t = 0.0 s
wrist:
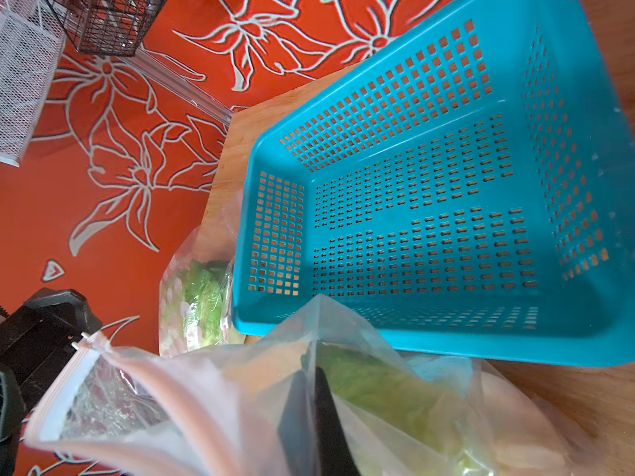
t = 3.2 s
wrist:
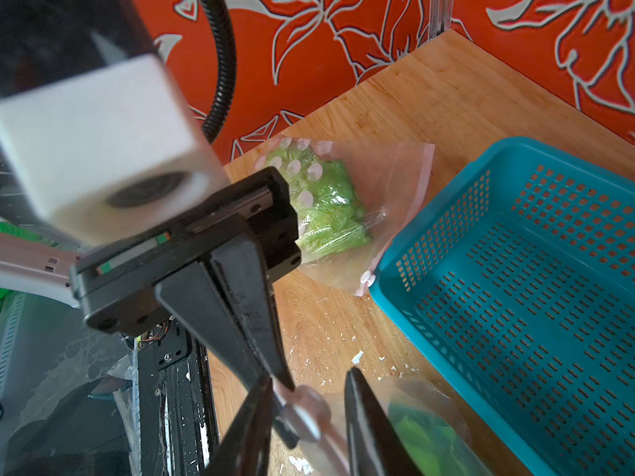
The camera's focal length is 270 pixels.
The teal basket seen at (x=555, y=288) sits 0.346 m from the camera.
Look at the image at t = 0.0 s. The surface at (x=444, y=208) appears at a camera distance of 0.297 m.
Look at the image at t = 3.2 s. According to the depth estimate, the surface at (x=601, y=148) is 0.399 m from the camera.
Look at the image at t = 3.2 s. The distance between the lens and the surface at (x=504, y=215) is 0.398 m.
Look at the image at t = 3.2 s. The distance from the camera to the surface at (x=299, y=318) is 0.431 m.
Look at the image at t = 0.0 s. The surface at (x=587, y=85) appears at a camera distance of 0.155 m.
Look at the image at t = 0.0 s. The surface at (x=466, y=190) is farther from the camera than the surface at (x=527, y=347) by 0.139 m.
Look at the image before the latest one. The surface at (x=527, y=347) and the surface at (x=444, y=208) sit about 0.175 m from each other.
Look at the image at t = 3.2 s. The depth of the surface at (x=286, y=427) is 0.101 m.
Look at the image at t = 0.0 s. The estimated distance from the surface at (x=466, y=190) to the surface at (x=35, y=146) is 0.776 m.
